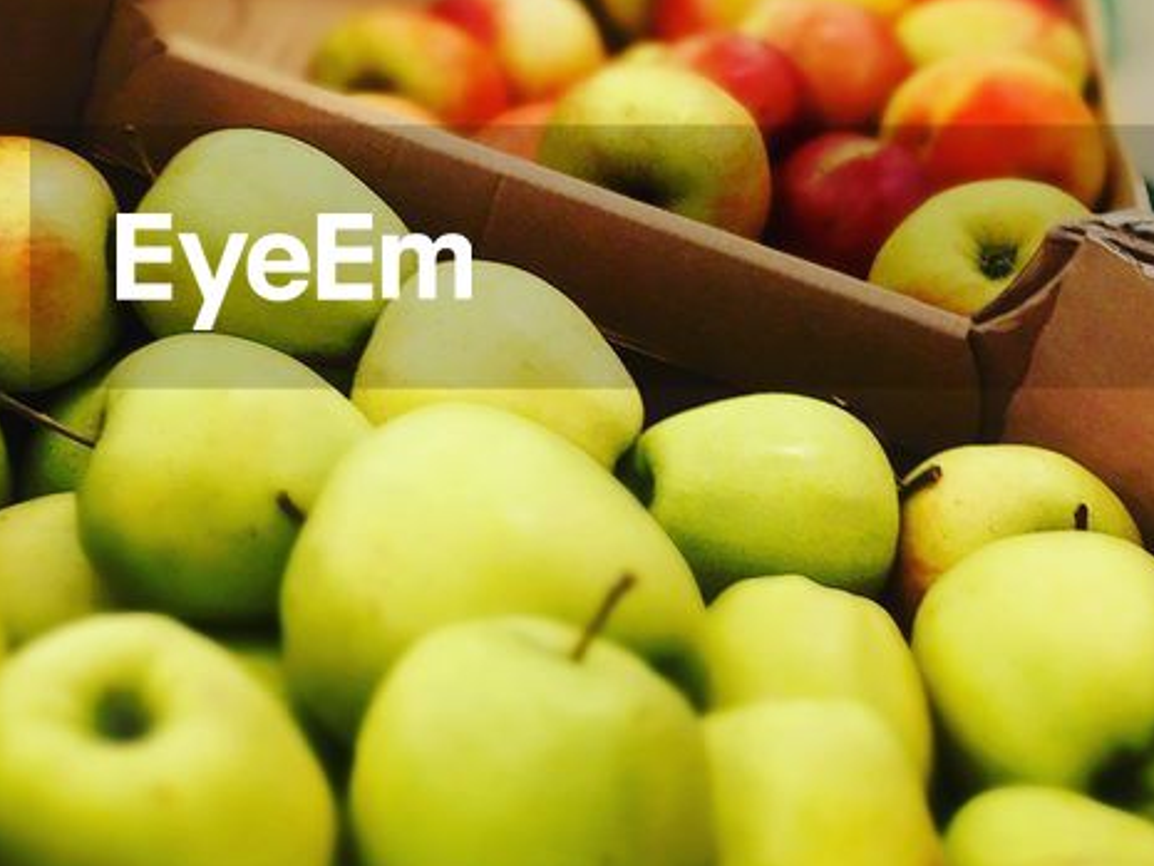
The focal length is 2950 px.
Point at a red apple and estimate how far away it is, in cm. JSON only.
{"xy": [1001, 122], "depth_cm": 75.5}
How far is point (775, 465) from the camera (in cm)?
60.4
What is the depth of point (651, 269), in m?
0.641
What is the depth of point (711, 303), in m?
0.641
